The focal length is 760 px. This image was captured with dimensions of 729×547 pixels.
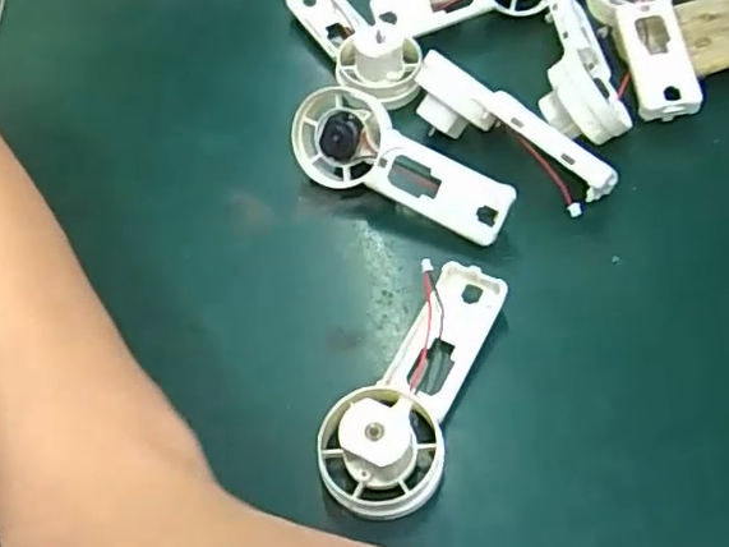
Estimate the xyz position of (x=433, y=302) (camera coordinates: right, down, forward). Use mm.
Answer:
(24, 10, 269)

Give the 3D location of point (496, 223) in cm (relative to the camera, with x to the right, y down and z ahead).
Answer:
(4.9, -1.9, 28.6)

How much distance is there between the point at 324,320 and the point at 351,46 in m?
0.14

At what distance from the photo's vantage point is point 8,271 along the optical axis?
0.22 meters

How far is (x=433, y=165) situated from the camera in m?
0.29

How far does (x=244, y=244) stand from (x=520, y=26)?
0.18 metres

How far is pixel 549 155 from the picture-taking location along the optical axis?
295mm

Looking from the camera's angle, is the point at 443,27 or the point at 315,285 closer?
the point at 315,285

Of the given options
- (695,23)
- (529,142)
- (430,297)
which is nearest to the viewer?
(430,297)

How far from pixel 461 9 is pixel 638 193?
0.12 metres

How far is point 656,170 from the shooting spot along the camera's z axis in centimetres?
31.1

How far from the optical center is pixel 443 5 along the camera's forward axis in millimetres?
364

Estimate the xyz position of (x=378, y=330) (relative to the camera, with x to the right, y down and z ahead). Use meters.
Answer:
(0.005, 0.021, 0.276)

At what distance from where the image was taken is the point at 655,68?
1.043 ft

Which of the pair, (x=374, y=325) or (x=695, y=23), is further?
(x=695, y=23)

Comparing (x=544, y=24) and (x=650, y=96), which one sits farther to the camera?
(x=544, y=24)

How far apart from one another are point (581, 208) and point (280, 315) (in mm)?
125

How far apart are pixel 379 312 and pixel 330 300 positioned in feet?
0.06

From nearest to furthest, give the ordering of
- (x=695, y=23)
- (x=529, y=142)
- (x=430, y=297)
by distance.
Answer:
(x=430, y=297) → (x=529, y=142) → (x=695, y=23)

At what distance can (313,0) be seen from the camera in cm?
38.8

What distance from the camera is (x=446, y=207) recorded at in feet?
0.96

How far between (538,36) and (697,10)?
0.07m

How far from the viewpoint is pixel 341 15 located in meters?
0.38
